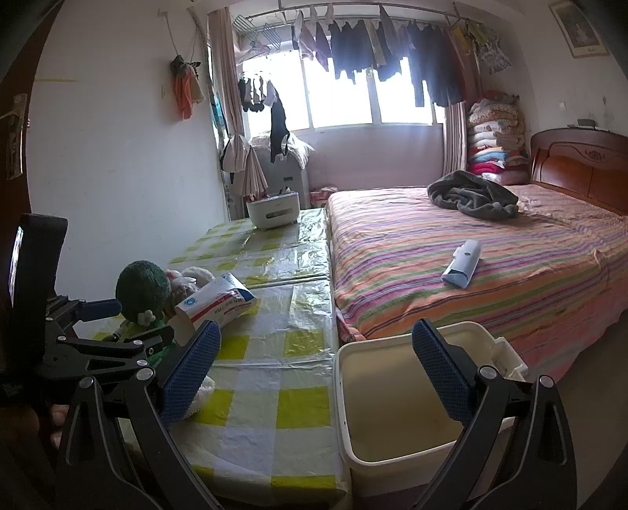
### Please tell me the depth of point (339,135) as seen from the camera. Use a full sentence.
The estimated depth of point (339,135) from the camera is 2534 mm.

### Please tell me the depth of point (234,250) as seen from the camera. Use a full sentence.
The estimated depth of point (234,250) from the camera is 760 mm.

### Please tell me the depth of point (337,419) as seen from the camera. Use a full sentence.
The estimated depth of point (337,419) from the camera is 203 mm.

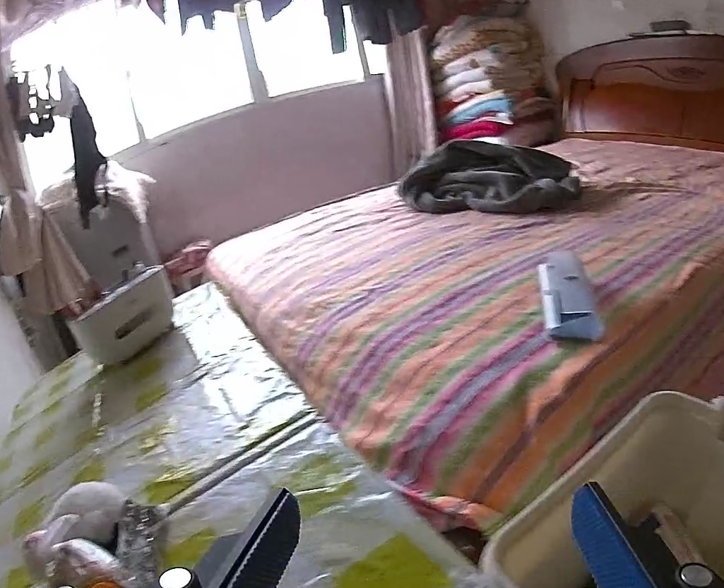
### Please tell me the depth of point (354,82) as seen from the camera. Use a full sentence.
The estimated depth of point (354,82) from the camera is 2768 mm.

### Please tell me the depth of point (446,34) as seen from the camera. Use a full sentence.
The estimated depth of point (446,34) from the camera is 2439 mm.

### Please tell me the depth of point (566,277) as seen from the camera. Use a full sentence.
The estimated depth of point (566,277) from the camera is 417 mm.

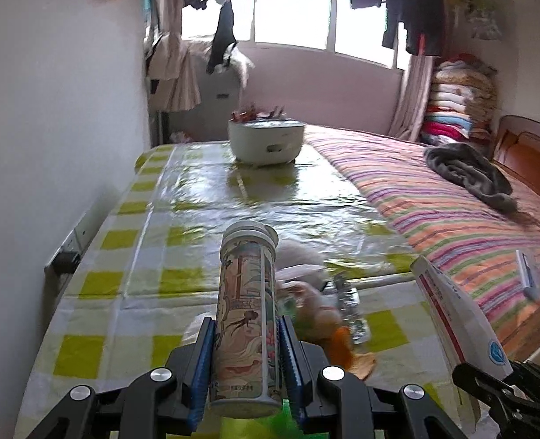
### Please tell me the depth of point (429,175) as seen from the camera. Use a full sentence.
The estimated depth of point (429,175) from the camera is 888 mm.

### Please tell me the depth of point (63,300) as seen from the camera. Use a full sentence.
The estimated depth of point (63,300) from the camera is 260 mm.

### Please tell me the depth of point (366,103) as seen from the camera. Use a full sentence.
The estimated depth of point (366,103) from the camera is 2577 mm.

